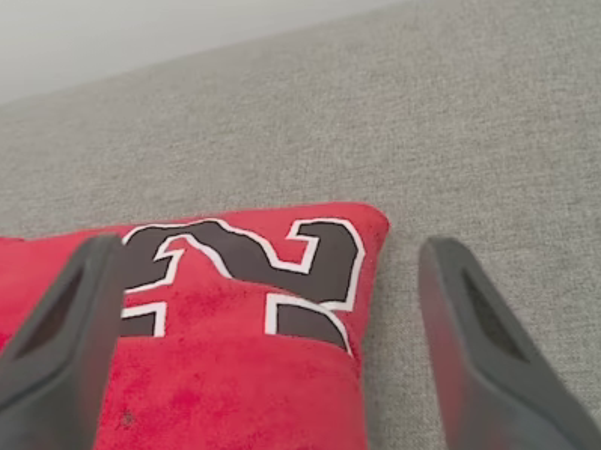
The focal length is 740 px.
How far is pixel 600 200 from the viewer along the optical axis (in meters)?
0.25

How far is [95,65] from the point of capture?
664 mm

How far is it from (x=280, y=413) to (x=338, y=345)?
0.092 feet

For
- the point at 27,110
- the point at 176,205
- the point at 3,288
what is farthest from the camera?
the point at 27,110

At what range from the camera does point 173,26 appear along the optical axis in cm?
63.2

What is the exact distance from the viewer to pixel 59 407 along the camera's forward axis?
0.08 meters

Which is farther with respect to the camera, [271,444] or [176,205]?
[176,205]

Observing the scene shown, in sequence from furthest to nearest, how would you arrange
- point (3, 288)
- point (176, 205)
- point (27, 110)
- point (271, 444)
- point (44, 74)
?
point (44, 74)
point (27, 110)
point (176, 205)
point (3, 288)
point (271, 444)

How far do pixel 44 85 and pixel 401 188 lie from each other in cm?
50.7

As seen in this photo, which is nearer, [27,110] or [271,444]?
[271,444]

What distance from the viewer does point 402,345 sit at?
23.3cm

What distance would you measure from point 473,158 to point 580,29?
0.10 meters

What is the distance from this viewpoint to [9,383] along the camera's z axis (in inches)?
3.13

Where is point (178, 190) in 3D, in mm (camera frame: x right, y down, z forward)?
(-53, -15, 322)

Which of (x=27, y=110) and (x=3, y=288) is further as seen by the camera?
(x=27, y=110)

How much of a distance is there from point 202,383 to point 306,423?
2.7 centimetres

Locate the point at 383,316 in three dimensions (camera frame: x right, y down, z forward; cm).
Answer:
(2.6, 2.8, 24.1)

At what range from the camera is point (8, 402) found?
7.7 cm

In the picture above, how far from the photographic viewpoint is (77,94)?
43.8cm

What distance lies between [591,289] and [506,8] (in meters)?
0.19

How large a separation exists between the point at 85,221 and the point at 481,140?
171mm

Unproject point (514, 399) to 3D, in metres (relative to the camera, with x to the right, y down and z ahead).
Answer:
(0.023, 0.018, 0.083)

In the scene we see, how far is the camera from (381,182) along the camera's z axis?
28.5 centimetres
